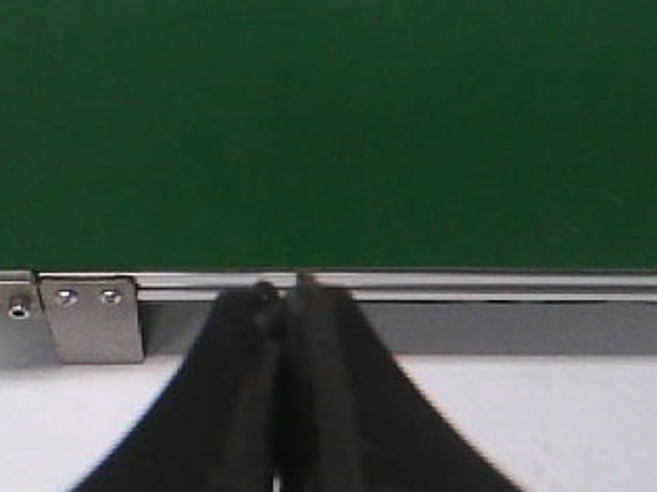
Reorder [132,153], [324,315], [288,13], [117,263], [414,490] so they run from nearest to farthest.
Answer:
[414,490], [324,315], [117,263], [132,153], [288,13]

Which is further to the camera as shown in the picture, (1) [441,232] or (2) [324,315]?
(1) [441,232]

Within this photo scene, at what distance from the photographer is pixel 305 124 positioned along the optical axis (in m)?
0.40

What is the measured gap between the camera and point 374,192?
383 mm

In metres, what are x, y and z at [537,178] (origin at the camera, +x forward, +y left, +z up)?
(0.393, -0.079, 0.026)

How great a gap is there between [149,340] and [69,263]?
7.2cm

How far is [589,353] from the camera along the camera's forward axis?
0.44 m

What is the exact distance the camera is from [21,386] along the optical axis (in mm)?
406

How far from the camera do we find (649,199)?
39.2cm

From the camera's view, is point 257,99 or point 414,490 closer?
point 414,490

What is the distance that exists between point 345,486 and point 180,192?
30.2 cm

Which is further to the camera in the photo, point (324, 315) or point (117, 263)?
point (117, 263)

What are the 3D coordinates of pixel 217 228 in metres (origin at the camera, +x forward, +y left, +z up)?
(0.370, 0.040, 0.006)

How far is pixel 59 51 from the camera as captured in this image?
404 millimetres

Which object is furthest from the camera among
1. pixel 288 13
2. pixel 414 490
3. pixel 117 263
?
pixel 288 13

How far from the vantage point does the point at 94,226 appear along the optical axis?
0.36 m

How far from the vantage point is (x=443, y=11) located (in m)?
0.43

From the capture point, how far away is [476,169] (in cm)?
39.3

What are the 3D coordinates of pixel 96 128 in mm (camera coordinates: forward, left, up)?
(387, 89, 45)

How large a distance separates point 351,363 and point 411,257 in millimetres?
272

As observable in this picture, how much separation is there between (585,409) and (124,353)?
184 millimetres

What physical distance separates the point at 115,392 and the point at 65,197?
0.09 meters

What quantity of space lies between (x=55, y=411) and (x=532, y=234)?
19.4 centimetres
